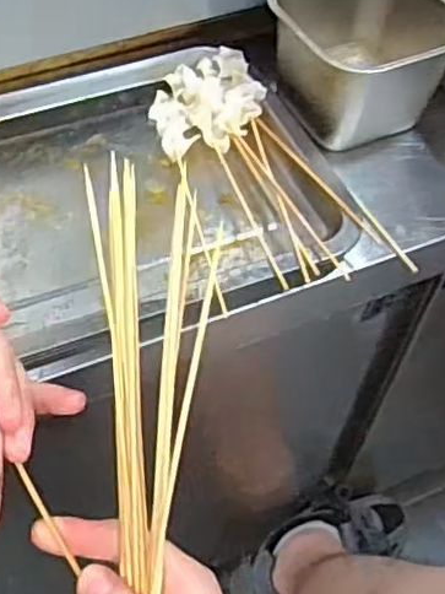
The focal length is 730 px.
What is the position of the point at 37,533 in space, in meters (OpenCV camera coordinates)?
(-0.090, 0.113, 0.362)

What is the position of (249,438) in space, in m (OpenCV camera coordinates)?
(0.028, 0.160, 0.877)

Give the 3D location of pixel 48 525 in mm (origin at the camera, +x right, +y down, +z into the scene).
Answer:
(-84, 108, 360)

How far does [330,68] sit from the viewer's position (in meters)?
0.537

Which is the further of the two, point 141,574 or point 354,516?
point 354,516

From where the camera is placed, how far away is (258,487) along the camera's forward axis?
90.0 cm

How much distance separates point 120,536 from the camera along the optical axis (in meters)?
0.365

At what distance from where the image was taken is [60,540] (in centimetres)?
36.2

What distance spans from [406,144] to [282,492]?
46.0 cm

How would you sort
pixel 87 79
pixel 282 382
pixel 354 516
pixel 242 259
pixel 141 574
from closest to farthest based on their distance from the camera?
pixel 141 574, pixel 242 259, pixel 87 79, pixel 282 382, pixel 354 516

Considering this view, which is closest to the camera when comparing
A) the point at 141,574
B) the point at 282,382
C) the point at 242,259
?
the point at 141,574

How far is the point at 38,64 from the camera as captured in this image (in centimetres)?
59.8

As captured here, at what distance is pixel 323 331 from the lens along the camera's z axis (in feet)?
2.484

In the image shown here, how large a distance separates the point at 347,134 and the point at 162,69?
17.1cm

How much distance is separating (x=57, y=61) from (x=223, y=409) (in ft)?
1.458

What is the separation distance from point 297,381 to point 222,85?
0.354 meters

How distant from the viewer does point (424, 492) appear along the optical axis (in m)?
1.217

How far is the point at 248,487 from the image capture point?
901 millimetres

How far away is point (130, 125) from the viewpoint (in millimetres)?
589

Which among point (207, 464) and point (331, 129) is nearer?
point (331, 129)

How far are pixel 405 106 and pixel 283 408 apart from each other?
1.247 ft

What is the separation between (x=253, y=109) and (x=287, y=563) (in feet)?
1.707
